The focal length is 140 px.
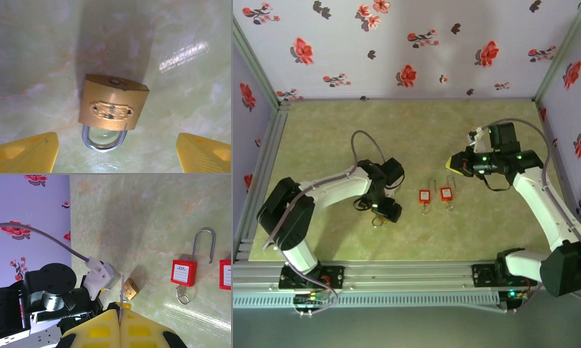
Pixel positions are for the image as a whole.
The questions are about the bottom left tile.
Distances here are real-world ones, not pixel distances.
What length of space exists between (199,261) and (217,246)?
39 mm

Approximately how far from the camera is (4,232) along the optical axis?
0.627 m

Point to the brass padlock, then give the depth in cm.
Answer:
(131, 288), 37.2 cm

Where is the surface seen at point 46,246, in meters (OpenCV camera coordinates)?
(-0.371, -0.081, 0.740)

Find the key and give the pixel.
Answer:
(121, 299)

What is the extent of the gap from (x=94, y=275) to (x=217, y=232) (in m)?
0.233

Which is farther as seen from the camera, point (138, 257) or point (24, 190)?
point (24, 190)

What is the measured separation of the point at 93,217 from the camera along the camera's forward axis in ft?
1.746

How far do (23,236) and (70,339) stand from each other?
76.5 centimetres

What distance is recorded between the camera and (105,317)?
0.260 ft

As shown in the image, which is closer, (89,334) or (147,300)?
(89,334)

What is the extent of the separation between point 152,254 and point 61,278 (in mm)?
211

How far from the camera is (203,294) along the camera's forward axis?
0.252 m

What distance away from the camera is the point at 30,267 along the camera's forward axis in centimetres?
70.4

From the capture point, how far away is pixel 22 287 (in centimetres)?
23.1

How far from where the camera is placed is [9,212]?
24.81 inches

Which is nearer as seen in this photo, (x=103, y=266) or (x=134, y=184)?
(x=103, y=266)

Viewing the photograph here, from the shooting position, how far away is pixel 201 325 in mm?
257

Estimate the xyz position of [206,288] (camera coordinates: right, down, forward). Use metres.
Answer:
(0.159, 0.047, 0.247)
